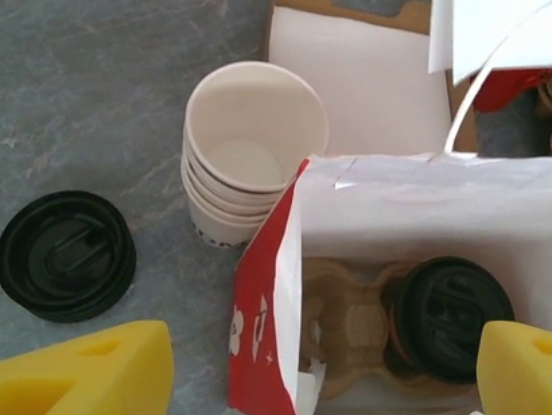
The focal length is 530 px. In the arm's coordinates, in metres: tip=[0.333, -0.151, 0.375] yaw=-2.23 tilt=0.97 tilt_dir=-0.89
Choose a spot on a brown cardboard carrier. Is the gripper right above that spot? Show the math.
Brown cardboard carrier: pixel (345, 317)
Going straight down, the gripper lands at: (183, 404)
Offset right in the image ≈ 0.117 m
Offset up in the image ≈ 0.063 m
Image right, in the arm's axes = (cos(yaw), sin(yaw)) = (cos(-2.23), sin(-2.23)) = (-0.612, -0.790)
Image up, in the arm's axes = (-sin(yaw), cos(yaw)) = (0.790, -0.612)
Move = offset right * image right + offset up * image up = 0.117 * (-0.612, -0.790) + 0.063 * (0.790, -0.612) = (-0.022, -0.131) m
Target = tip + move = (0.333, -0.151) + (-0.022, -0.131) = (0.311, -0.282) m
Length of the move = sqrt((-0.022)^2 + (-0.131)^2) = 0.133 m
Lined up (within 0.02 m)? 0.133 >= 0.02, so no
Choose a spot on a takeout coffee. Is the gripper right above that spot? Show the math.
Takeout coffee: pixel (449, 317)
Going straight down, the gripper lands at: (183, 404)
Offset right in the image ≈ 0.169 m
Offset up in the image ≈ 0.054 m
Image right, in the arm's axes = (cos(yaw), sin(yaw)) = (cos(-2.23), sin(-2.23)) = (-0.612, -0.790)
Image up, in the arm's axes = (-sin(yaw), cos(yaw)) = (0.790, -0.612)
Move = offset right * image right + offset up * image up = 0.169 * (-0.612, -0.790) + 0.054 * (0.790, -0.612) = (-0.061, -0.167) m
Target = tip + move = (0.333, -0.151) + (-0.061, -0.167) = (0.272, -0.318) m
Length of the move = sqrt((-0.061)^2 + (-0.167)^2) = 0.178 m
Lined up (within 0.02 m)? 0.178 >= 0.02, so no
